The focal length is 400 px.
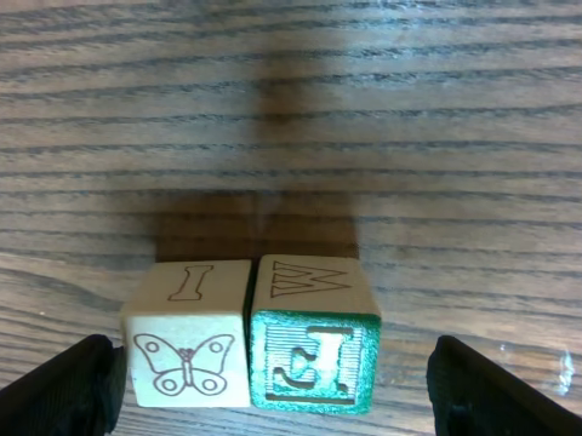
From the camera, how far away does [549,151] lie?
0.11m

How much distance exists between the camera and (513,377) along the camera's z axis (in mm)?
75

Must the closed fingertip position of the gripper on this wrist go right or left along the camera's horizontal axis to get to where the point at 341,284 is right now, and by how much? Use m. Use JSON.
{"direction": "right", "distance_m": 0.021}

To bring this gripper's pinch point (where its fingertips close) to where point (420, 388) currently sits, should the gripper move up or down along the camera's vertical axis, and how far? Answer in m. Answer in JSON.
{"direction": "down", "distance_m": 0.023}

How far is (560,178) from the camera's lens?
0.11m

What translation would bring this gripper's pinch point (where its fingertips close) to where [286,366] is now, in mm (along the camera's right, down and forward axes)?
(7, 2, 1)

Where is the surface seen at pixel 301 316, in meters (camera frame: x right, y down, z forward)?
(0.002, 0.023, 0.092)

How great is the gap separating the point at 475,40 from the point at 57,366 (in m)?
0.12

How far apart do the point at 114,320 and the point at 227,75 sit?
0.09m

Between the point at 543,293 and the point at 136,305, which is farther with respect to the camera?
the point at 543,293

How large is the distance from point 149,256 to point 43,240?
34 millimetres

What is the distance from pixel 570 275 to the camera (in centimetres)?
12.1

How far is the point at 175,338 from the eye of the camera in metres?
0.09

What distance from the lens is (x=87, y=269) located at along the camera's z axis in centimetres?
12.0

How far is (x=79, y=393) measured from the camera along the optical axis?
0.248ft

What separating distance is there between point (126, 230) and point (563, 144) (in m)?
0.12

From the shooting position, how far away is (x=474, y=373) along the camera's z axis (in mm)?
77

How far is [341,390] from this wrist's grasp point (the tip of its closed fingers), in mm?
22

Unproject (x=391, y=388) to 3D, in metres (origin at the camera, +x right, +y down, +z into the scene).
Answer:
(0.033, 0.057, 0.135)

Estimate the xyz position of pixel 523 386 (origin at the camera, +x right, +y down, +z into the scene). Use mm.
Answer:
(41, 30, 72)

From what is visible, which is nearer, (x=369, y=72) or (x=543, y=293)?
(x=369, y=72)

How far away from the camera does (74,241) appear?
0.383 feet

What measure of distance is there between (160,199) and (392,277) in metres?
0.07

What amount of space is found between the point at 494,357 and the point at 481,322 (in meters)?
0.01

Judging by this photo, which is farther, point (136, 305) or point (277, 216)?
point (277, 216)
